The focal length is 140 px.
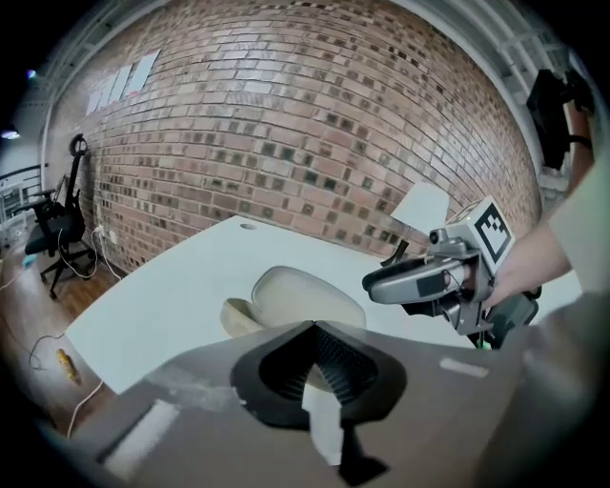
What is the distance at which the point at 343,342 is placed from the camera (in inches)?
2.91

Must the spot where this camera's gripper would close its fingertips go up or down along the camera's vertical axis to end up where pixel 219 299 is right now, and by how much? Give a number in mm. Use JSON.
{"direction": "down", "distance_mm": 29}

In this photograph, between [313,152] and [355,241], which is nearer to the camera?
[313,152]

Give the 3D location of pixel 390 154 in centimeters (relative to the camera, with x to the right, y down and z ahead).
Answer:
(33.0, -37.3, 47.9)

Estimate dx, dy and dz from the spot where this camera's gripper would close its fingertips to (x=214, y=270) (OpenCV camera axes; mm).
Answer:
(-189, -8, 138)

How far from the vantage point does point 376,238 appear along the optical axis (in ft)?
2.03

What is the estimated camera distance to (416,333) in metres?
0.24

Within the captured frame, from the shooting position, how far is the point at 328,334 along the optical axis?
0.09 meters

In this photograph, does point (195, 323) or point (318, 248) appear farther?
point (318, 248)

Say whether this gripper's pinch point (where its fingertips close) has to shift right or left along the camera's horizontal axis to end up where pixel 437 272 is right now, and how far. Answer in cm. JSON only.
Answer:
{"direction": "right", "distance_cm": 11.7}

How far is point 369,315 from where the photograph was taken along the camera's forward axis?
0.878ft

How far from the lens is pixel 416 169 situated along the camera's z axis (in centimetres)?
49.6

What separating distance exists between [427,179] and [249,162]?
77.0cm

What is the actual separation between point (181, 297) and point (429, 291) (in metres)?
0.32

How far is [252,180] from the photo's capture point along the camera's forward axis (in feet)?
1.68

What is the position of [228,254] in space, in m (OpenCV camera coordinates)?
(-0.187, 0.017, 0.309)

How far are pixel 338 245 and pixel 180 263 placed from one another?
1.798 feet

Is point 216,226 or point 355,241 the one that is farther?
point 355,241

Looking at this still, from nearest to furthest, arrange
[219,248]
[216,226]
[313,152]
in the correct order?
[219,248] < [216,226] < [313,152]

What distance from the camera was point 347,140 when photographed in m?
0.46

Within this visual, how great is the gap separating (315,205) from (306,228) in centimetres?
10.1

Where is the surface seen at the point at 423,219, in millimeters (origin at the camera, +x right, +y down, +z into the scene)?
(388, -91, 407)

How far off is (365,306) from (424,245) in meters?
0.61

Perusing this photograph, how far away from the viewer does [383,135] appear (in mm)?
450

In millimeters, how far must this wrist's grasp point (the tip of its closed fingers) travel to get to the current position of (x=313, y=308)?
94

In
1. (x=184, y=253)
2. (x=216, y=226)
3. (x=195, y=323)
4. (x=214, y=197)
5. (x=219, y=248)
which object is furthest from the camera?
(x=214, y=197)

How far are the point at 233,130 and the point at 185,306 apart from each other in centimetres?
61.0
